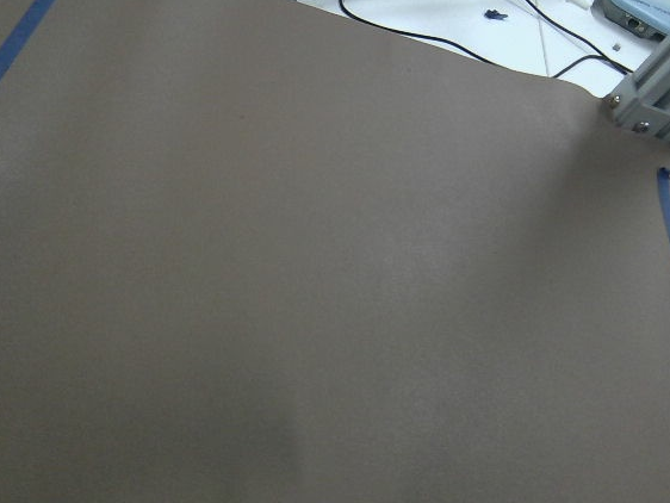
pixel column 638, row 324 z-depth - 302mm
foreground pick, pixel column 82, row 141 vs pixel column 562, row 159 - pixel column 82, row 141
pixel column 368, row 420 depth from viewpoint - 232mm
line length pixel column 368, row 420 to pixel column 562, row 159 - 225mm
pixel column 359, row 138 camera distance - 317mm
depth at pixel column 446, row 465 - 230mm
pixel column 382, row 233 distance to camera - 286mm
